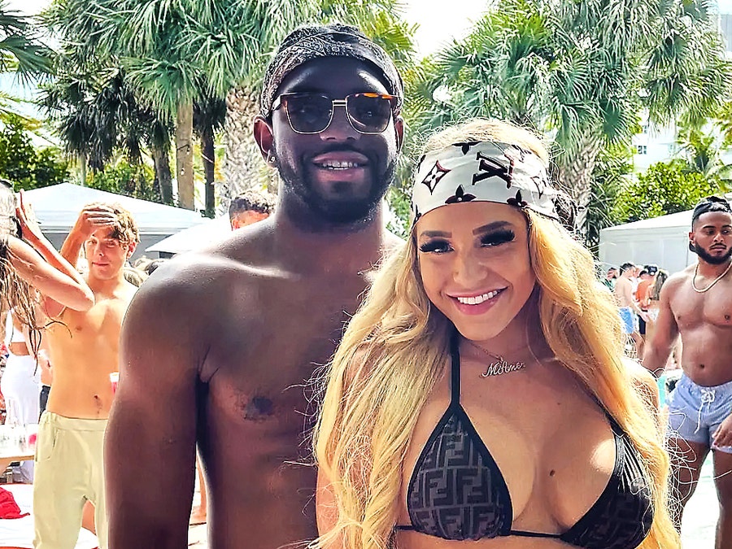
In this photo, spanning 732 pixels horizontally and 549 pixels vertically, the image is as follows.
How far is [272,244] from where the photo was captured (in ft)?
4.86

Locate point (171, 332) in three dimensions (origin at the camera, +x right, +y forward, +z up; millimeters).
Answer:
(-303, 1327, -90)

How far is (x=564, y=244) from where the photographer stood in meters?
1.53

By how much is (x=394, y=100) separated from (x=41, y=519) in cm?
327

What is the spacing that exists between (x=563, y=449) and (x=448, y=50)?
14230 mm

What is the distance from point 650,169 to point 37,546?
74.5 feet

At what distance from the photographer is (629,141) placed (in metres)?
16.0

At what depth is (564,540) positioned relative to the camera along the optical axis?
1.46 m

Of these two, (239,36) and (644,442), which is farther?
(239,36)

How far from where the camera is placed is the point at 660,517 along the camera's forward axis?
1596 mm

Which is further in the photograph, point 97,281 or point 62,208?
point 62,208

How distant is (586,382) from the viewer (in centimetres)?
155

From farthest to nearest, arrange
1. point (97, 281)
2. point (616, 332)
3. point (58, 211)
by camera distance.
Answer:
point (58, 211) → point (97, 281) → point (616, 332)

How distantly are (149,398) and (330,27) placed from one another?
28.2 inches

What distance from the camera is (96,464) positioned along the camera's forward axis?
404cm

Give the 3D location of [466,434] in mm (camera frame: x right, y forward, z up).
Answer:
(173, 1450, -276)

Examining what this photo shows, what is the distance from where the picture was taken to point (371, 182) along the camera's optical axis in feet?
4.76

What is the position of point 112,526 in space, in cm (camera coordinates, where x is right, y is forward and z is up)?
(-41, 139, -41)

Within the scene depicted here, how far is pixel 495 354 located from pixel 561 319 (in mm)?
141

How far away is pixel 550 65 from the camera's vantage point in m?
14.3

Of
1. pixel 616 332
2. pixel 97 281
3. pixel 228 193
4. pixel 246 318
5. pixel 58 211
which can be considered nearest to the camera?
pixel 246 318

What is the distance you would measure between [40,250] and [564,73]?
12.1 m

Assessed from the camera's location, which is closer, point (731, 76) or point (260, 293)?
point (260, 293)
